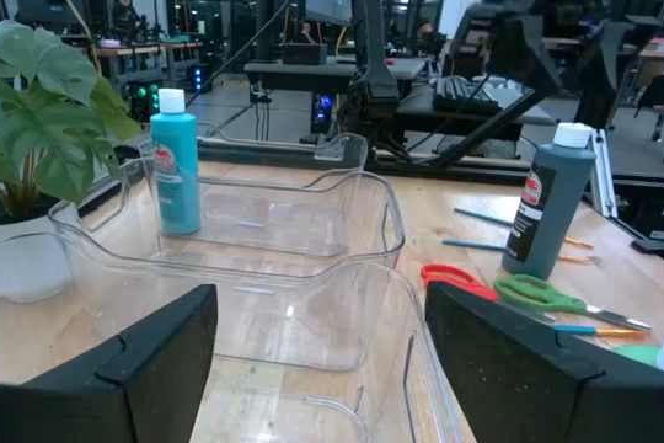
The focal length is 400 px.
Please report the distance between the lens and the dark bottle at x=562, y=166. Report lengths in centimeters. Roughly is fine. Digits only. 37
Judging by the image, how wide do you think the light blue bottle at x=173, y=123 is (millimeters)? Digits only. 46
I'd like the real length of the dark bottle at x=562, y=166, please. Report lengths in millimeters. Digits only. 157
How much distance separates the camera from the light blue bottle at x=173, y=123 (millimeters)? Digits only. 421
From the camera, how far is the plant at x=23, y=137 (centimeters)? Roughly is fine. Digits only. 26
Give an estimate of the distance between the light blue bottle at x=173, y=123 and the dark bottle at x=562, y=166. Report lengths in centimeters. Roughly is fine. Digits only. 38
